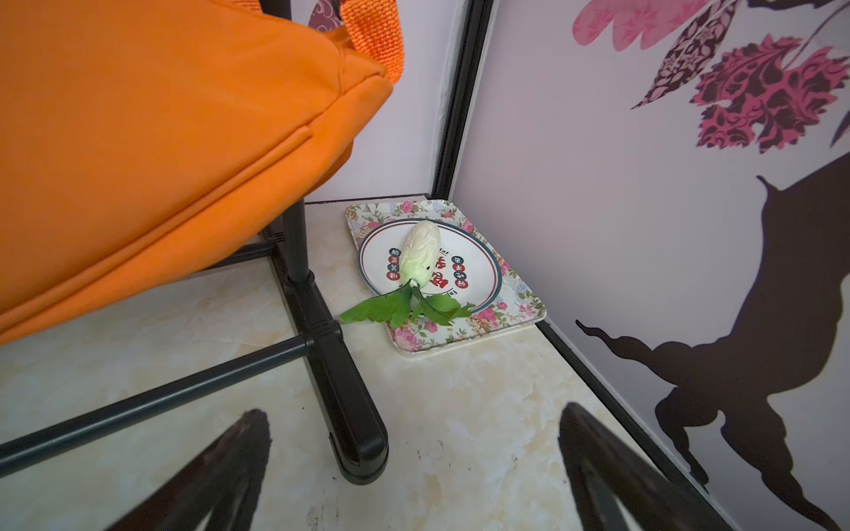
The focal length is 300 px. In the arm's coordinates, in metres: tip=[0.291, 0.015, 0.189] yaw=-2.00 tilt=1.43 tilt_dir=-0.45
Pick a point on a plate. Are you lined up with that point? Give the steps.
Plate: at (478, 275)
Spot straight below the gripper: below the picture
Error right in the picture ≈ 0.112 m
Error up in the picture ≈ 0.300 m
Picture right, in the arm's axes = (cos(yaw), sin(yaw)) = (cos(-2.00), sin(-2.00)) = (-0.416, -0.909)
Picture up, in the arm's axes = (-sin(yaw), cos(yaw)) = (0.909, -0.416)
Move = error right × picture right + error up × picture up = 0.112 × (-0.416, -0.909) + 0.300 × (0.909, -0.416) = (0.226, -0.227) m
New position = tip + move = (0.291, 0.015) + (0.226, -0.227) = (0.517, -0.212) m
Distance to move = √(0.226² + (-0.227)²) = 0.320 m
Lined up (within 0.02 m)? 0.320 ≥ 0.02, so no
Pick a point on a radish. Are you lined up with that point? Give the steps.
Radish: at (420, 252)
Spot straight below the gripper: below the picture
Error right in the picture ≈ 0.020 m
Error up in the picture ≈ 0.279 m
Picture right, in the arm's axes = (cos(yaw), sin(yaw)) = (cos(-2.00), sin(-2.00)) = (-0.416, -0.909)
Picture up, in the arm's axes = (-sin(yaw), cos(yaw)) = (0.909, -0.416)
Move = error right × picture right + error up × picture up = 0.020 × (-0.416, -0.909) + 0.279 × (0.909, -0.416) = (0.245, -0.134) m
New position = tip + move = (0.291, 0.015) + (0.245, -0.134) = (0.536, -0.119) m
Distance to move = √(0.245² + (-0.134)²) = 0.279 m
Lined up (within 0.02 m)? 0.279 ≥ 0.02, so no
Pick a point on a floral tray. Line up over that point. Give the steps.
Floral tray: at (414, 339)
Spot straight below the gripper: below the picture
Error right in the picture ≈ 0.016 m
Error up in the picture ≈ 0.178 m
Picture right, in the arm's axes = (cos(yaw), sin(yaw)) = (cos(-2.00), sin(-2.00)) = (-0.416, -0.909)
Picture up, in the arm's axes = (-sin(yaw), cos(yaw)) = (0.909, -0.416)
Move = error right × picture right + error up × picture up = 0.016 × (-0.416, -0.909) + 0.178 × (0.909, -0.416) = (0.155, -0.089) m
New position = tip + move = (0.291, 0.015) + (0.155, -0.089) = (0.446, -0.074) m
Distance to move = √(0.155² + (-0.089)²) = 0.179 m
Already lined up (within 0.02 m)? 0.179 ≥ 0.02, so no
